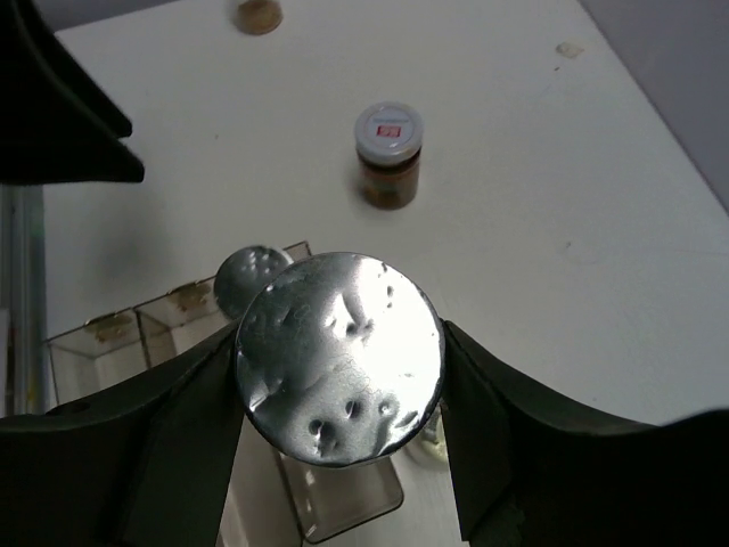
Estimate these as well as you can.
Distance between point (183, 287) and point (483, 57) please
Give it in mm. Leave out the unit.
444

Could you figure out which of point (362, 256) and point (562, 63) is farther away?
point (562, 63)

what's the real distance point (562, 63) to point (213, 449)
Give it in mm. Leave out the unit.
597

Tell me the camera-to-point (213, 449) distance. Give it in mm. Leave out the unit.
107

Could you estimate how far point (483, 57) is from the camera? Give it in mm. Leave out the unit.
548

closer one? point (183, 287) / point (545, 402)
point (545, 402)

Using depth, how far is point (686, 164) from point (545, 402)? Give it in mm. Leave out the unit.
528

